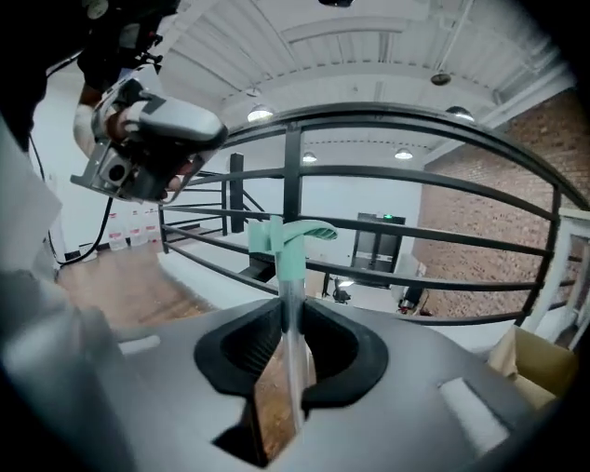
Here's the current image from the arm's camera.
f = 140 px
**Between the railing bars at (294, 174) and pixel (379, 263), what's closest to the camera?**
The railing bars at (294, 174)

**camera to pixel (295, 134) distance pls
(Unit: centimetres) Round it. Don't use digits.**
Forty-four centimetres

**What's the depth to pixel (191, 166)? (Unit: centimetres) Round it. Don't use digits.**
Twelve centimetres

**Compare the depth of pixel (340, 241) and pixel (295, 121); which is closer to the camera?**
Pixel (295, 121)

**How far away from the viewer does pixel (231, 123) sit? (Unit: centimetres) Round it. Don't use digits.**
Two hundred seventy centimetres

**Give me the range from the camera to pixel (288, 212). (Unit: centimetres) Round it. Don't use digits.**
Fifty-two centimetres

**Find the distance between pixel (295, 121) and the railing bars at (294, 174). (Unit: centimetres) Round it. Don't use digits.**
Twenty centimetres

